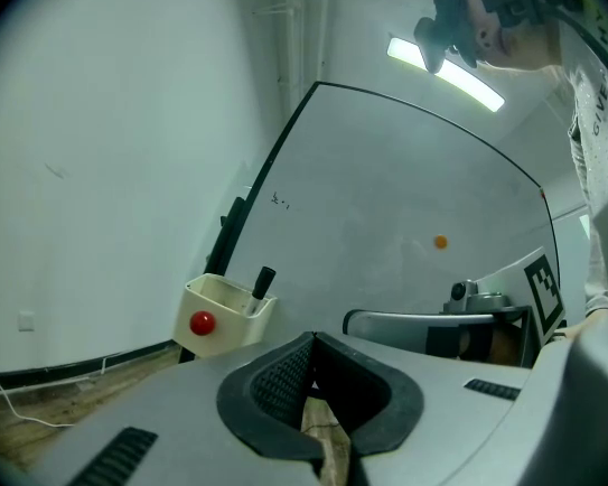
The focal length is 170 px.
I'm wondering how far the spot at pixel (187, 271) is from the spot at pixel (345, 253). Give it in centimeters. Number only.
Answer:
176.5
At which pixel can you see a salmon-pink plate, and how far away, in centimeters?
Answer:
Salmon-pink plate not found
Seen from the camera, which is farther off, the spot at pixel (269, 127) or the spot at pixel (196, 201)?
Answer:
spot at pixel (269, 127)
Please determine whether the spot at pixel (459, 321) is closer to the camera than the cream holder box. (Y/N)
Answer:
Y
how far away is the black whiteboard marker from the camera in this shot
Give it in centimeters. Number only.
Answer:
21.1
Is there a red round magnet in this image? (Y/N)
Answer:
Y
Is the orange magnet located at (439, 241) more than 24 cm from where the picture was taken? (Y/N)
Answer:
Y
